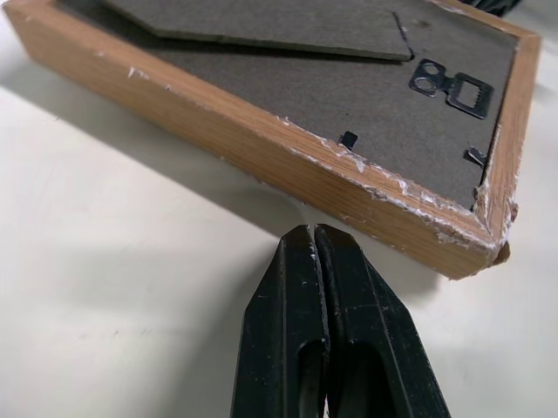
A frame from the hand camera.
**From the viewpoint of this shot, is the point at (x=438, y=56) under 7.9 centimetres away?**
no

**What distance is the point at (x=439, y=269) from the camera at? A rough figure will do. Say it as you would aloud.**
ten centimetres

**How far does the point at (x=326, y=158) lie from the point of view of this shot? A rough figure will do. Say it as you would aloud.**
nine centimetres

**If you measured straight from the point at (x=438, y=56) to the point at (x=518, y=39) with a ruler, what would you get? A rough figure will do. Say it as you would aloud.**
five centimetres

**Depth to the point at (x=518, y=32), please. A rough figure will do. Say it as you would aloud.**
fifteen centimetres

